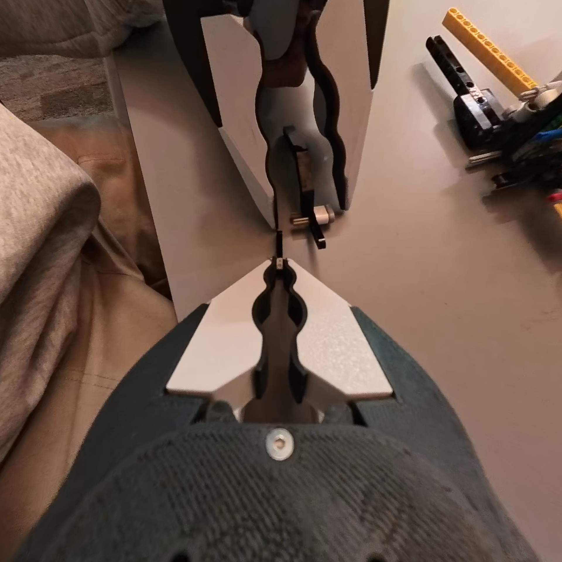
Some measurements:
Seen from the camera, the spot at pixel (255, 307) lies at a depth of 9.5 cm.
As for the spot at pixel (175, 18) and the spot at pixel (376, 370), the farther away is the spot at pixel (175, 18).
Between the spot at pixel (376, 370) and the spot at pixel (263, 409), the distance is 8.8 cm.
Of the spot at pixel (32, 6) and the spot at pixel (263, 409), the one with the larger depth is the spot at pixel (32, 6).
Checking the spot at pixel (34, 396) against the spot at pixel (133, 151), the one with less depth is the spot at pixel (34, 396).
